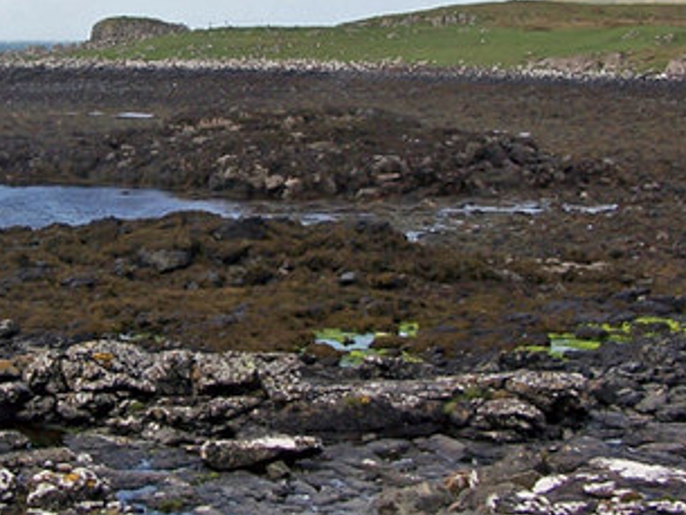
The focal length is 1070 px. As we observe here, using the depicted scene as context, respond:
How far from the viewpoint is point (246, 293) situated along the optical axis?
21400mm

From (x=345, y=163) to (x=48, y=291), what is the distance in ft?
56.0

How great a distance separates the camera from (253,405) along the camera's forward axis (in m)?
14.9

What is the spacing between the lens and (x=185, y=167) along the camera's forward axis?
3843 centimetres

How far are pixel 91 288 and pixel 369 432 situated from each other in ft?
29.8

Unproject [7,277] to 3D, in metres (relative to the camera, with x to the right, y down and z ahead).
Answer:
(-7.06, 0.44, 22.14)

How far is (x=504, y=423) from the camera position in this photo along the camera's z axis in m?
14.5

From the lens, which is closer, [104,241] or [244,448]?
[244,448]

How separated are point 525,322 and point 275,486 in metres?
8.21

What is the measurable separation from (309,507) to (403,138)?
2932 cm

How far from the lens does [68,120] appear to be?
2240 inches

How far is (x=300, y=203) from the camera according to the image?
3422cm

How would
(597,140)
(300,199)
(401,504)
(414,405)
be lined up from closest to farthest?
(401,504)
(414,405)
(300,199)
(597,140)

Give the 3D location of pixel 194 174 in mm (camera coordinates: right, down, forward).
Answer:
(-5281, -2953, 37709)

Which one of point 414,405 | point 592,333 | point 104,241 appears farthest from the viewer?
point 104,241

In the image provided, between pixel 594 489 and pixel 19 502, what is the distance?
6.23 m

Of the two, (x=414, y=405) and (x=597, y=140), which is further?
(x=597, y=140)

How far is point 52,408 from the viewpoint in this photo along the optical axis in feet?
48.8

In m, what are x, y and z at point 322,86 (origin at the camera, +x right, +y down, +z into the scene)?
(-1.41, -11.87, 73.93)

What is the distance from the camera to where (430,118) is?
54370 millimetres

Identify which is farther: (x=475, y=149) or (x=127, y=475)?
(x=475, y=149)

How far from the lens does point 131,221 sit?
27954 millimetres

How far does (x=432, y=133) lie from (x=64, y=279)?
21.9 m
